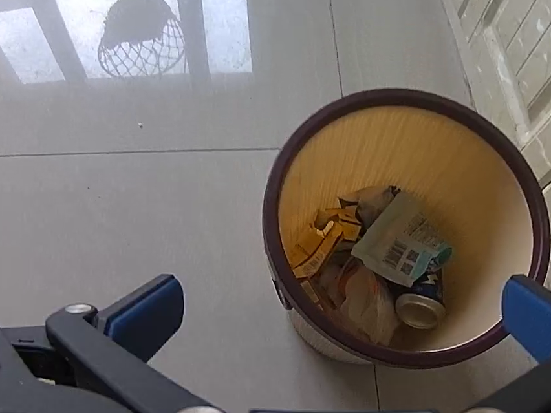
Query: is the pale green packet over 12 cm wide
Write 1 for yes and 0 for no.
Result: 0
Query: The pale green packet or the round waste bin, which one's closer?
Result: the round waste bin
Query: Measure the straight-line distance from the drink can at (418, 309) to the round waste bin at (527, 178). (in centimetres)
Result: 20.4 cm
